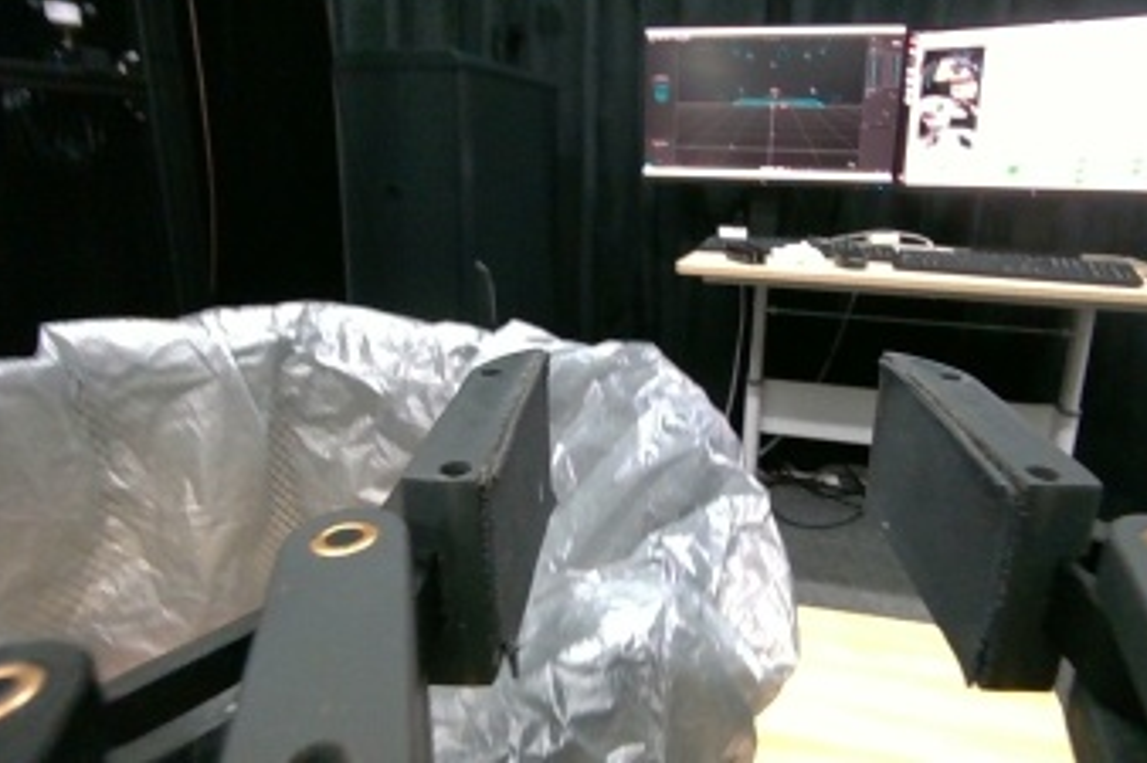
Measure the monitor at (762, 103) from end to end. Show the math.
Actual size ≈ 58.6 cm
Edges: (646, 103), (900, 103)
Size in the image = 900 − 646 = 254 px
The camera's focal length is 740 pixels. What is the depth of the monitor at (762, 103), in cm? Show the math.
Depth = focal length × actual size ÷ size in the image = 740 × 58.6 ÷ 254 = 170.7 cm
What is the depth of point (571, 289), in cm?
218.2
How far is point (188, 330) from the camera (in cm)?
25.1
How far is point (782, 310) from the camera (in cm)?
190.8
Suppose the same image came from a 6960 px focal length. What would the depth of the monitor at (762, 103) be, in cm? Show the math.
Depth = focal length × actual size ÷ size in the image = 6960 × 58.6 ÷ 254 = 1605.7 cm
